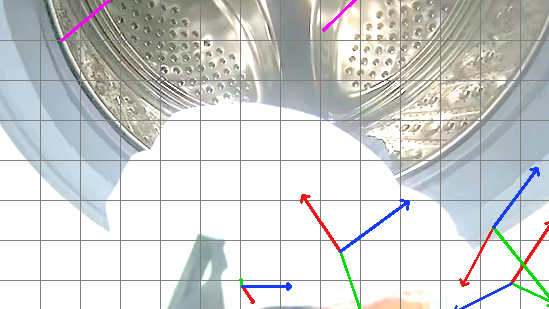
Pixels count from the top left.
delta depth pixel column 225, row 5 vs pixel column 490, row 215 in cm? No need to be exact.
I'd say 24cm.
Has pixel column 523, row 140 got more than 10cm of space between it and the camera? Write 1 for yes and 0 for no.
1
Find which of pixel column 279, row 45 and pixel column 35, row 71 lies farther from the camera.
Pixel column 279, row 45 lies farther out.
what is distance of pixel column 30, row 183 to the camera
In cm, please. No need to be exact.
23cm from the camera.
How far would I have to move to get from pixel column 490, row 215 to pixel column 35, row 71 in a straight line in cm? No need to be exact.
Best guess: 25cm.
